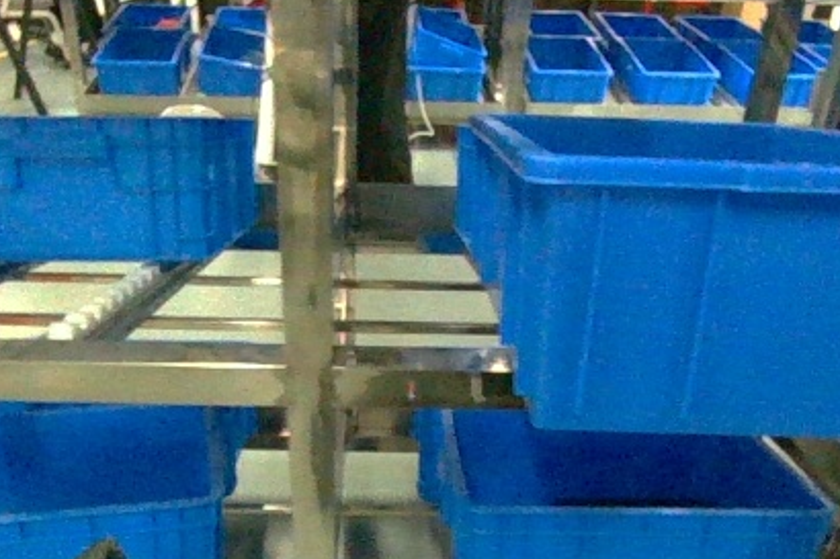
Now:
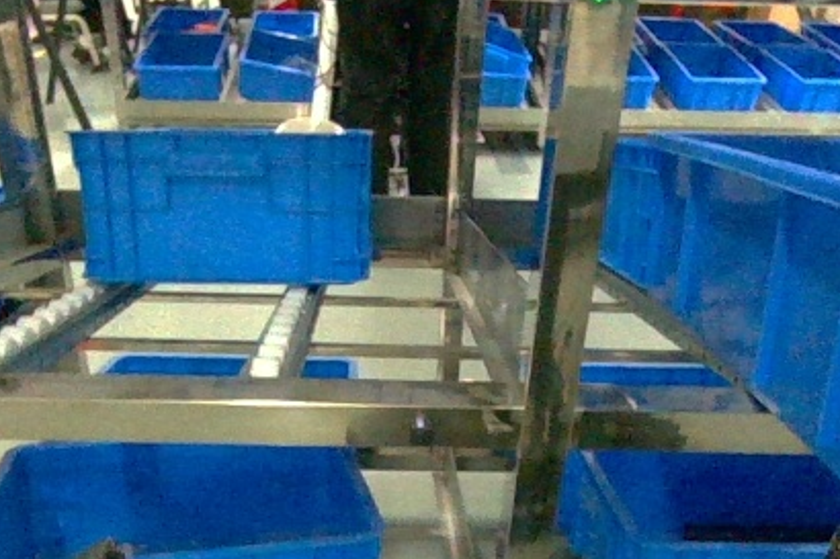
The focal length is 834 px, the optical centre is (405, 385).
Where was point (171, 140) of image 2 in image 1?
[19, 124]
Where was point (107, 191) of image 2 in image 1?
out of view
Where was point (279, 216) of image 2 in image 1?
[123, 195]
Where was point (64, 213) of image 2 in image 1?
out of view
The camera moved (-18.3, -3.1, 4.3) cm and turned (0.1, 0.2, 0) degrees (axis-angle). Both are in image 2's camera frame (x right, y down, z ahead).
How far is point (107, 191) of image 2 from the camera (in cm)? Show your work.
In image 1: out of view, so can't triangulate
Estimated depth: about 85.0 cm
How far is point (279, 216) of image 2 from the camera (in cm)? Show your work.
In image 1: (123, 195)
Lens distortion: small
With the camera's turn undone = (123, 195) rotated by (-0.1, -0.2, 0) degrees = (120, 196)
Parallax in x = 120 - 279 = -159 px
Pixels from centre = 120 - 405 = -285 px
Depth = (focal length * move right - pixels from centre * move ahead) / parallax = (834 * (-18.3) - (-285) * 4.3) / (-159) = (-15262.2 - (-1225.5)) / (-159) = -14036.7 / (-159) = 88.3 cm
